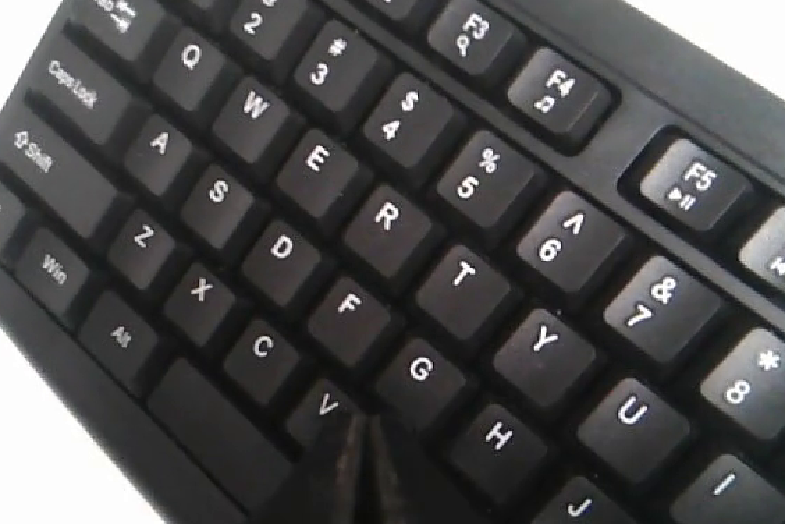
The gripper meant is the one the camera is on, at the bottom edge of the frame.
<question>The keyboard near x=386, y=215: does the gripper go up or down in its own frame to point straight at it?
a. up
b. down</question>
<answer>a</answer>
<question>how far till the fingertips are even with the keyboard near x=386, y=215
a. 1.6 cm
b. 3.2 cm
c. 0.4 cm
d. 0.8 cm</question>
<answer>b</answer>
